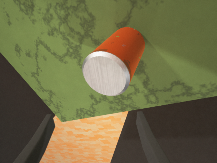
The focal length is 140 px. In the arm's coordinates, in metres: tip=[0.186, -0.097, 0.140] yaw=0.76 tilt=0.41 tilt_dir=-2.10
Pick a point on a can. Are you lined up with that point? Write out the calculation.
Can: at (114, 62)
Where the gripper would land: (120, 74)
Gap right in the picture ~ -0.007 m
Gap up in the picture ~ 0.015 m
Picture right, in the arm's axes = (cos(yaw), sin(yaw)) = (cos(0.76), sin(0.76)) = (0.725, 0.689)
Picture up, in the arm's axes = (-sin(yaw), cos(yaw)) = (-0.689, 0.725)
Move = gap right * picture right + gap up * picture up = -0.007 * (0.725, 0.689) + 0.015 * (-0.689, 0.725) = (-0.015, 0.006) m
Goal = tip + move = (0.186, -0.097) + (-0.015, 0.006) = (0.171, -0.091) m
Length of the move = sqrt((-0.015)**2 + 0.006**2) = 0.016 m
Lined up (within 0.02 m)? 0.016 < 0.02, so yes
